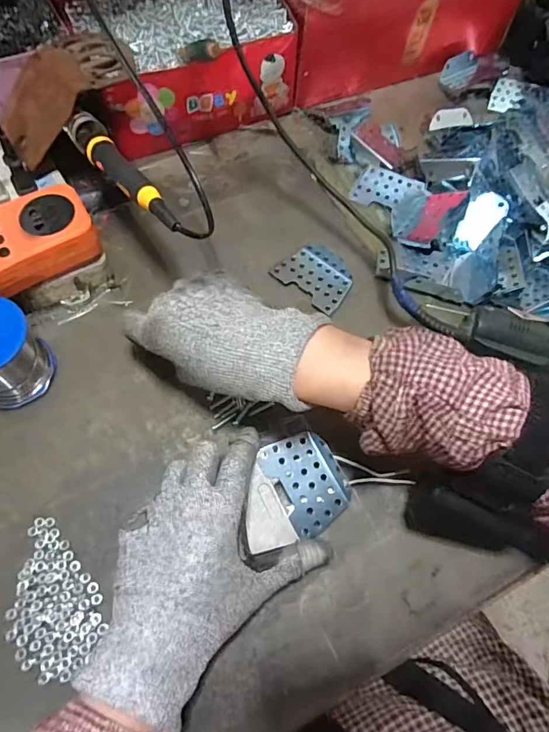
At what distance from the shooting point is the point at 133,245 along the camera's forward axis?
1.431 ft

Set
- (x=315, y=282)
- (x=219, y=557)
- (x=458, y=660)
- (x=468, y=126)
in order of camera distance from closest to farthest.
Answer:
(x=219, y=557) < (x=315, y=282) < (x=458, y=660) < (x=468, y=126)

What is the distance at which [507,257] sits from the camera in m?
0.437

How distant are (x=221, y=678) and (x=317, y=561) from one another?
0.309 ft

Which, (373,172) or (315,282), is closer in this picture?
(315,282)

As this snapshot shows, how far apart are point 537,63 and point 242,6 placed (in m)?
0.360

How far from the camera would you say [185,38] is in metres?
0.444

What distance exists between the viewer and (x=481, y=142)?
0.511 metres

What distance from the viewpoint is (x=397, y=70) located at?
0.552 meters

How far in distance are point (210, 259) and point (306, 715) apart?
0.362 meters

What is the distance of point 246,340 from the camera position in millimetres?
283

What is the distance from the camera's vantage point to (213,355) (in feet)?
0.956

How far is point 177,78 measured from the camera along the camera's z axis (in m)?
0.432

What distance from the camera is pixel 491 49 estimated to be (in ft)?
1.965

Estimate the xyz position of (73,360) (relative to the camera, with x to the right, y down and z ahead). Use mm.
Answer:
(-167, -4, 380)

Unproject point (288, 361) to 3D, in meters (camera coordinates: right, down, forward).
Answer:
(0.008, -0.002, 0.267)

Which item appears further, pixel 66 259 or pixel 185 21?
pixel 185 21

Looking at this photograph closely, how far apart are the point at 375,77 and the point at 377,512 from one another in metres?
0.491

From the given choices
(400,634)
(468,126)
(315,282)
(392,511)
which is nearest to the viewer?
(400,634)

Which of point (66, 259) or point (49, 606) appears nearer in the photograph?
point (49, 606)

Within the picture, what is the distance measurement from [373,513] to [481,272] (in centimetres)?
24.8

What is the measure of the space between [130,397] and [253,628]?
192 millimetres

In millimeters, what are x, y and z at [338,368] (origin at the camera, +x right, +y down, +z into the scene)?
(38, 2, 275)
